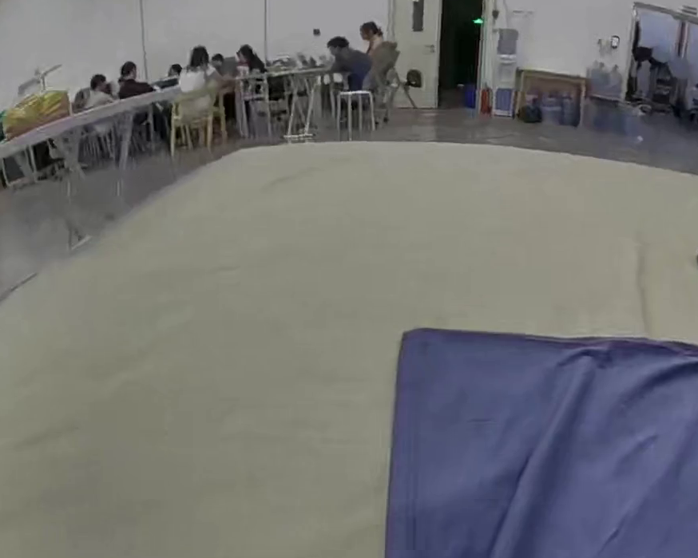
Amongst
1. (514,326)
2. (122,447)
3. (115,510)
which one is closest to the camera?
(115,510)

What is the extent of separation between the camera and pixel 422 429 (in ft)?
0.995

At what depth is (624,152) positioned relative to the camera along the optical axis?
449.1 centimetres

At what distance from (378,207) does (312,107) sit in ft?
16.485

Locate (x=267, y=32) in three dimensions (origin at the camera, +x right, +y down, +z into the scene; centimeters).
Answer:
(-153.7, -411.6, 704.9)

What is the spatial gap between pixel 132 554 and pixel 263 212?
24.83 inches

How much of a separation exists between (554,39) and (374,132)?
3.404 m

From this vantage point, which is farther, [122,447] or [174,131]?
[174,131]

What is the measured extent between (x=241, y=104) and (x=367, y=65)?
157.9cm

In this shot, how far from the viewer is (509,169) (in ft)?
3.216

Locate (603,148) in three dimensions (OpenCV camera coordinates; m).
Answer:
(2.743, -1.645, 4.569)

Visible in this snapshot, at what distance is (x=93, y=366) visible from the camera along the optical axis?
443 millimetres

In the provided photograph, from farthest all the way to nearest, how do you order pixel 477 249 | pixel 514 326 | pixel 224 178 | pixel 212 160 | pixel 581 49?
pixel 581 49
pixel 212 160
pixel 224 178
pixel 477 249
pixel 514 326

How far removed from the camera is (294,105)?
17.293ft

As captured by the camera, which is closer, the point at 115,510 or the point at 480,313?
the point at 115,510

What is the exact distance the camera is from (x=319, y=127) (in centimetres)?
543.2

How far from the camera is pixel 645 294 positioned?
1.465 feet

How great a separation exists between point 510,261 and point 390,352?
234mm

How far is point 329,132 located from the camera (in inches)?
204.60

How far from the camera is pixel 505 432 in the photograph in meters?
0.288

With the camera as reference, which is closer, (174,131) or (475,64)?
(174,131)

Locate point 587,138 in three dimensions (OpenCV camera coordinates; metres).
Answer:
(2.830, -1.936, 5.111)

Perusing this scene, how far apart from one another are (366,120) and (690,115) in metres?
5.692
